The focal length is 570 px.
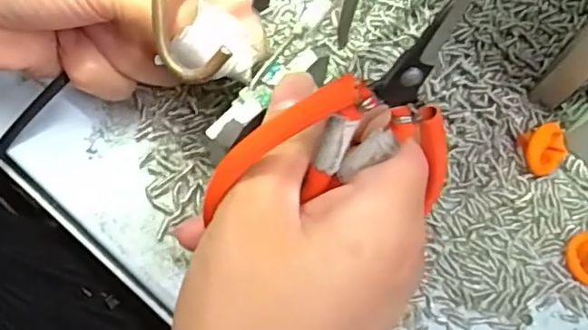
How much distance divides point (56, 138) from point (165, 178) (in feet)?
0.151

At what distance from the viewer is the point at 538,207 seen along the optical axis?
0.731 feet

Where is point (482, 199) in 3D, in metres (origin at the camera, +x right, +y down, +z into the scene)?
(0.073, 0.014, 0.223)

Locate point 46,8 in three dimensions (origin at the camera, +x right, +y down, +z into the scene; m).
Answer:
(-0.072, -0.046, 0.168)

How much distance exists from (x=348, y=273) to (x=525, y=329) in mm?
101

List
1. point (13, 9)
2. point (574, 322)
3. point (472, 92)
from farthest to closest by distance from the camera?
point (472, 92)
point (574, 322)
point (13, 9)

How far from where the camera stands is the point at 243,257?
146 millimetres

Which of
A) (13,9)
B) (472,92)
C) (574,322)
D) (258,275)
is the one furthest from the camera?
(472,92)

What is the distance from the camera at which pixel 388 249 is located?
5.89 inches

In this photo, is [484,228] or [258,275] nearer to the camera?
[258,275]

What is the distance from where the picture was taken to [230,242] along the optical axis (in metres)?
0.149

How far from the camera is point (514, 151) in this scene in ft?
0.750

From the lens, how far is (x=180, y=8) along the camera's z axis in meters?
0.169

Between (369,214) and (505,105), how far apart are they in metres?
0.114

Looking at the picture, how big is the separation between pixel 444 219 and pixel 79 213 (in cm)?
13.7

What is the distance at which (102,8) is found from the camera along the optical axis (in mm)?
169

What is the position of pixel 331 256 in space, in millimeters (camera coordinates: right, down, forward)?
(9, 23, 144)

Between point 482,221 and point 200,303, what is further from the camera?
point 482,221

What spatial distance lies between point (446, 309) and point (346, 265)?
0.083 m

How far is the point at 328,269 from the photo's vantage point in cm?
14.3

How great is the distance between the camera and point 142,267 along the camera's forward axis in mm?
209

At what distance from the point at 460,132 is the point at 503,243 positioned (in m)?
0.046

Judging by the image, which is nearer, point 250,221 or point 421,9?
point 250,221
